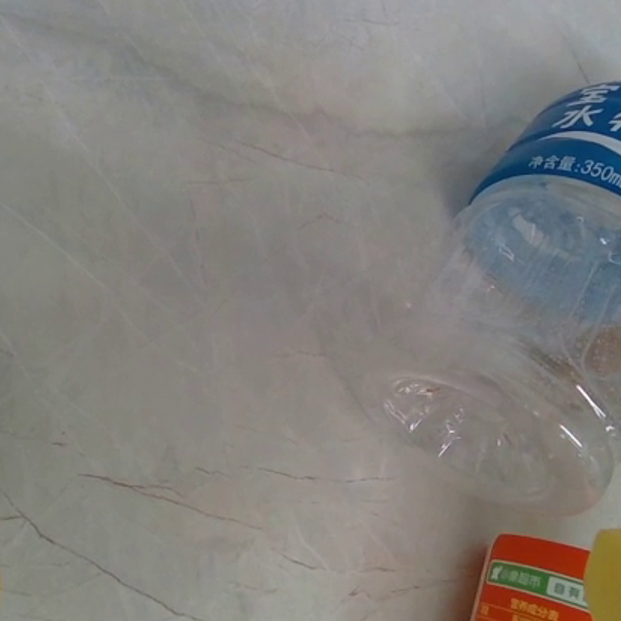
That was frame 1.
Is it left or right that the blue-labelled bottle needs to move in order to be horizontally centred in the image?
left
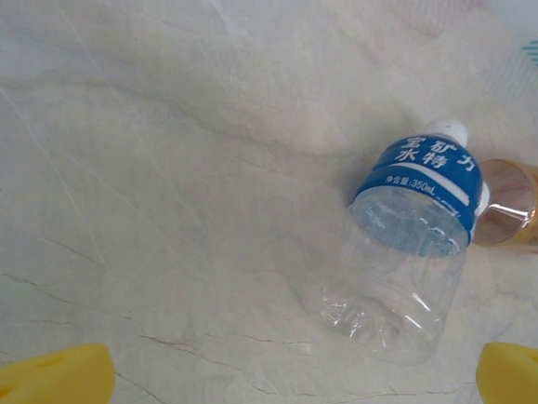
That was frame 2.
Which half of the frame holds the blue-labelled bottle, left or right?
right
